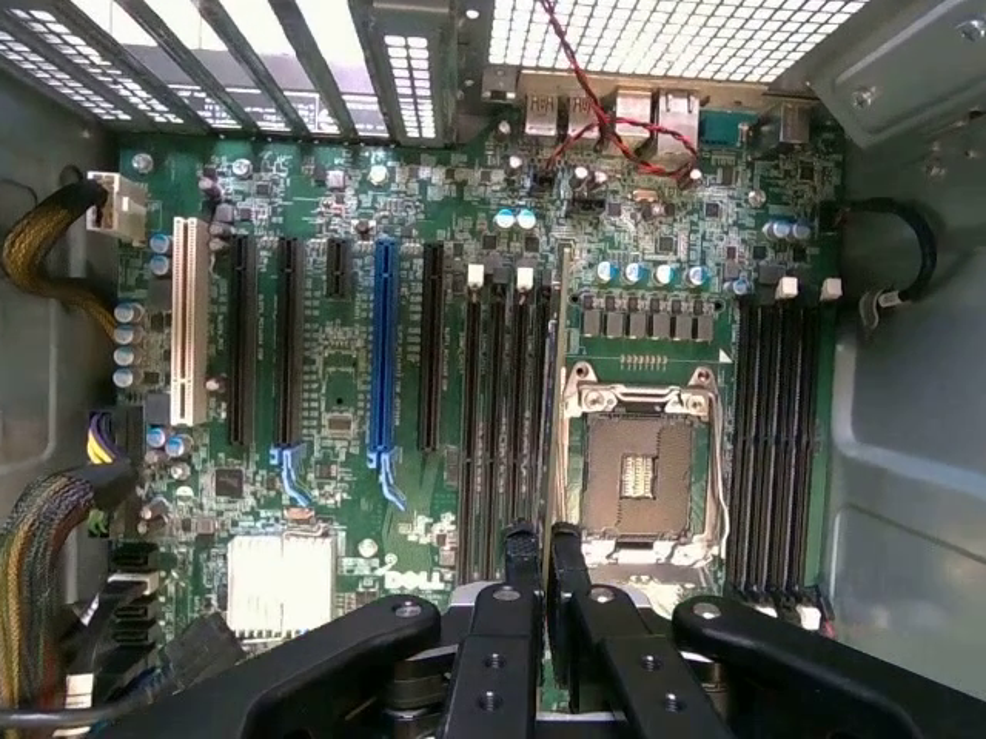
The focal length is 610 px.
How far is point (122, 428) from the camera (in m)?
0.246
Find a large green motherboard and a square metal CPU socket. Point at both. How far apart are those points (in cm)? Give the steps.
Large green motherboard: at (341, 354), depth ~ 26.6 cm
Square metal CPU socket: at (640, 464), depth ~ 27.5 cm
Gap across the image ~ 14.2 cm
Depth gap = 27.5 - 26.6 = 0.9 cm
Distance = sqrt(gap across the image**2 + depth gap**2) = sqrt(14.2**2 + 0.9**2) = 14.2 cm
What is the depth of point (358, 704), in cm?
9.3
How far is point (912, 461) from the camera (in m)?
0.234
